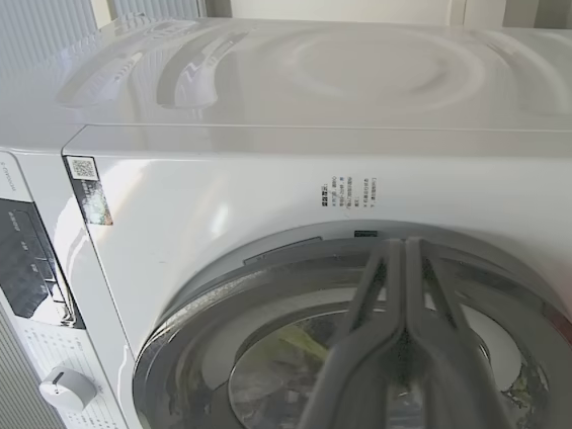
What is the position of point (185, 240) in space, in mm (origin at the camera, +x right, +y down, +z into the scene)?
(-75, 20, 411)

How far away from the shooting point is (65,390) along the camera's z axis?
0.530 metres

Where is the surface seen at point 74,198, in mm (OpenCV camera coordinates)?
(-154, -13, 405)

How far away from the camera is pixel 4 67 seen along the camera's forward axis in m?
1.266

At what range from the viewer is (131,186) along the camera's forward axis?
391 mm

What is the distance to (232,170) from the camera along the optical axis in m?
0.373

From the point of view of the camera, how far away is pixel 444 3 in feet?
3.363

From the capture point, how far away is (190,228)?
40.4 centimetres

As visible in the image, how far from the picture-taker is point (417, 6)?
3.417 ft

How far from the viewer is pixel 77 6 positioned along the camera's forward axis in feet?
3.815

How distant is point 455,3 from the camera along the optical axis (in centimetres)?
98.4

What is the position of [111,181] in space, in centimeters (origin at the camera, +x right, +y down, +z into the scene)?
(-12.4, -2.5, 39.1)
